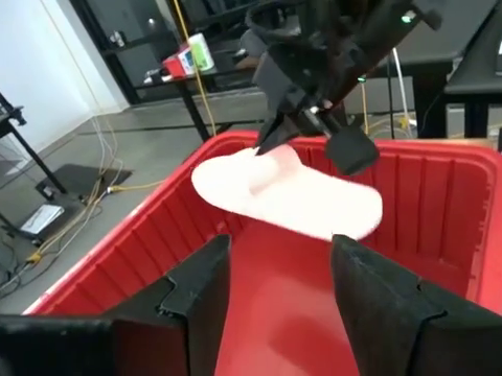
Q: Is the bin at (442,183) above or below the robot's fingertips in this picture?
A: above
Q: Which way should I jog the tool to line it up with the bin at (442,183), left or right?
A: right
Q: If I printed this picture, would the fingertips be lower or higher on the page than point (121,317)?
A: higher
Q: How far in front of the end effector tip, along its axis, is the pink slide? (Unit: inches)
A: 11.5 inches
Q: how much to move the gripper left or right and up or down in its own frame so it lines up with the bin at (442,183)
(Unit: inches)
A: right 9.3 inches, down 3.3 inches
